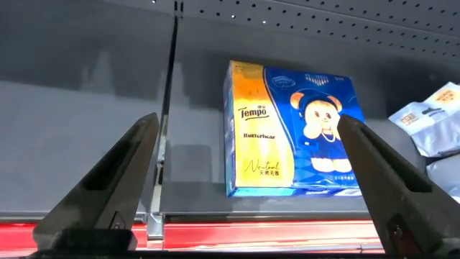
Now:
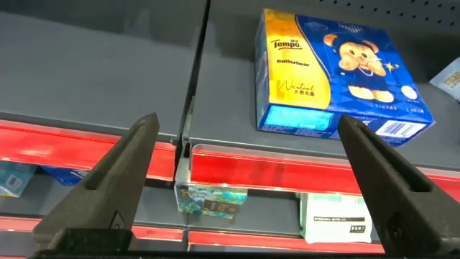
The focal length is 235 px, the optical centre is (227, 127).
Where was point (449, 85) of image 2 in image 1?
[405, 124]
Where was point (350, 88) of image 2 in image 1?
[313, 160]
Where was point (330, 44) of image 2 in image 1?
[296, 107]
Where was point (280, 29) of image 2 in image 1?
[248, 92]
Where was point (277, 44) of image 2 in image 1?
[244, 114]
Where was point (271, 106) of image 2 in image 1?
[238, 188]
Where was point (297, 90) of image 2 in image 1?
[263, 170]
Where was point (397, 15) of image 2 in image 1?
[364, 40]
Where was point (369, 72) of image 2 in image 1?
[332, 137]
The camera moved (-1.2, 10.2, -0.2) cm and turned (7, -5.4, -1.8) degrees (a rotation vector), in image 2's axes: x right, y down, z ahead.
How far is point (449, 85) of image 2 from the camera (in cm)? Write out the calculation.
In image 1: (405, 124)
Lens distortion: small
Without the rotation = (405, 124) rotated by (-7, 5.4, 1.8) degrees = (444, 160)
Disparity in y = 160 - 85 = 75 px
Pixels from centre = 160 - 127 = 33 px
Depth = (focal length · move down - pixels from centre · move ahead) / disparity = (235 · 10.2 - 33 · (-0.2)) / 75 = (2397 - (-6.6)) / 75 = 2403.6 / 75 = 32.0 cm
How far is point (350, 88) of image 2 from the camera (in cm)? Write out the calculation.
In image 1: (313, 160)
Lens distortion: small
Without the rotation = (313, 160) rotated by (-7, 5.4, 1.8) degrees = (340, 195)
Disparity in y = 195 - 88 = 107 px
Pixels from centre = 195 - 127 = 68 px
Depth = (focal length · move down - pixels from centre · move ahead) / disparity = (235 · 10.2 - 68 · (-0.2)) / 107 = (2397 - (-13.6)) / 107 = 2410.6 / 107 = 22.5 cm
